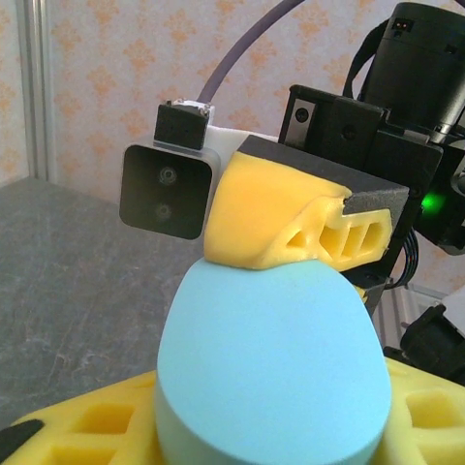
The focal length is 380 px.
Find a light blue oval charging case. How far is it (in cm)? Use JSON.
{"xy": [271, 368], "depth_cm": 5.9}
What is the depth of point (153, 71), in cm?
68.8
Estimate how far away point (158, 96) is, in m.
0.706
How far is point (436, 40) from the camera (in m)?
0.179
